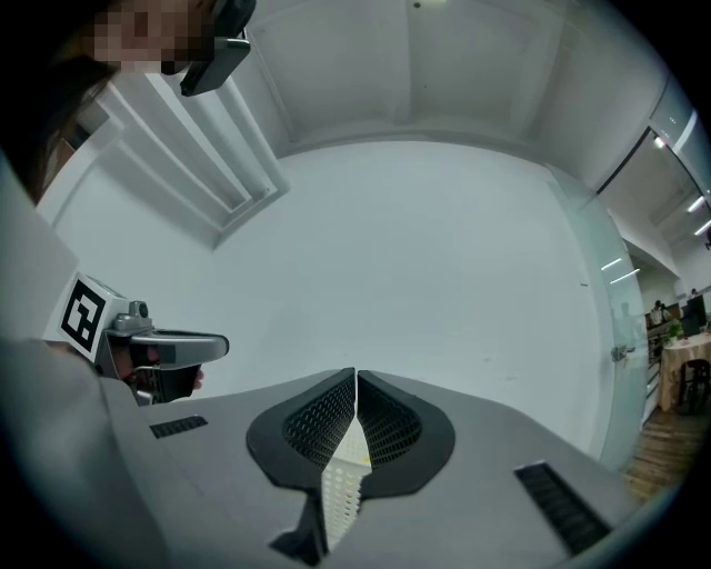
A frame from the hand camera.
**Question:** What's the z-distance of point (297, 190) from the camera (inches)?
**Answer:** Roughly 38.0 in.

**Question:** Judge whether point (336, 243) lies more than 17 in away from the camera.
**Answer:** yes

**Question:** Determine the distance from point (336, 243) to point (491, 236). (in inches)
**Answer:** I'd say 29.2 in.

